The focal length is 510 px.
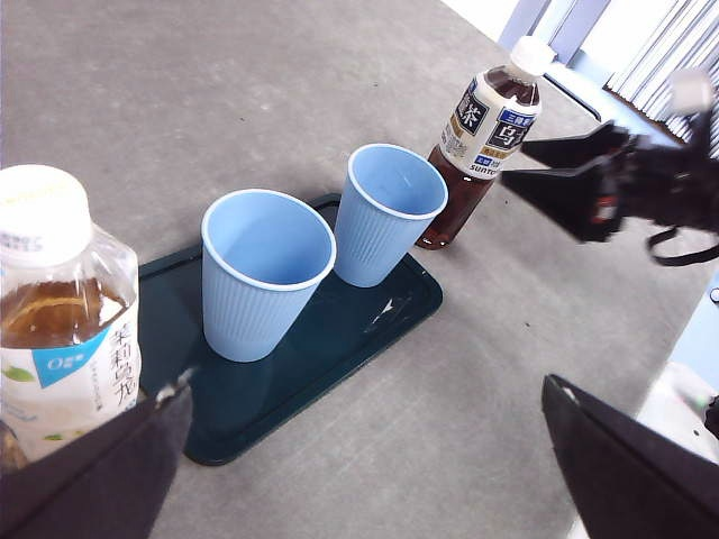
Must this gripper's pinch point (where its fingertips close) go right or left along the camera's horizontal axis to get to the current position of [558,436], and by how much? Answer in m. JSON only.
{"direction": "right", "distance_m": 0.040}

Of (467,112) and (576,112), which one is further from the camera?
(576,112)

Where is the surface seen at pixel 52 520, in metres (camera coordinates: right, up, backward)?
(-0.048, -0.038, -0.077)

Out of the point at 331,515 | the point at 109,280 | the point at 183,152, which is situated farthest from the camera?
the point at 183,152

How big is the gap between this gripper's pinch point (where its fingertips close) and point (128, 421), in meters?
0.053

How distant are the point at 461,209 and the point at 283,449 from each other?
279mm

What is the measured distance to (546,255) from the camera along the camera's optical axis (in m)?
0.601

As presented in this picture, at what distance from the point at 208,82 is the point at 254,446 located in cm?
42.2

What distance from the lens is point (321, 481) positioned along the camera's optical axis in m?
0.348

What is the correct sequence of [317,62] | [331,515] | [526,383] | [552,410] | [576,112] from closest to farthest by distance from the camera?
1. [552,410]
2. [331,515]
3. [526,383]
4. [317,62]
5. [576,112]

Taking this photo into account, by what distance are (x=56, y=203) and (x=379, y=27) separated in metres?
0.774

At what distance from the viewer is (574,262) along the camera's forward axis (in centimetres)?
61.2

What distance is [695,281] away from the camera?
0.678 meters

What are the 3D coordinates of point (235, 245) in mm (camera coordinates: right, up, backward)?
(-93, 17, -357)

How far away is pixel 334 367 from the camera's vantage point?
40.3 centimetres

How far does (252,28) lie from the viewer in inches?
27.21

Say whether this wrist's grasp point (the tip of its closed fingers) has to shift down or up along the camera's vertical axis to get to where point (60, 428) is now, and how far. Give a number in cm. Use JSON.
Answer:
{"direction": "down", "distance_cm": 3.9}

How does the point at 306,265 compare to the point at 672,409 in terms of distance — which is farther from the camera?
the point at 672,409

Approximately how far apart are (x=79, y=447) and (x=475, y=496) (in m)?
0.347

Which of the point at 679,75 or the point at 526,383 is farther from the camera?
the point at 526,383

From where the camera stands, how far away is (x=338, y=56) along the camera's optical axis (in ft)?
2.375

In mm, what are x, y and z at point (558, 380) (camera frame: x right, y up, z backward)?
(44, -25, -118)

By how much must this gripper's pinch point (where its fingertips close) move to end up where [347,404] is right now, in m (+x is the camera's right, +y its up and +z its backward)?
(-0.016, -0.074, -0.267)

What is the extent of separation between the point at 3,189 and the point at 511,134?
366mm

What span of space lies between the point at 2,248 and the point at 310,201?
1.212 feet

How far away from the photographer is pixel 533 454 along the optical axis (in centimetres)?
42.1

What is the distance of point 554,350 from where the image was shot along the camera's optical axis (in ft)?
1.659
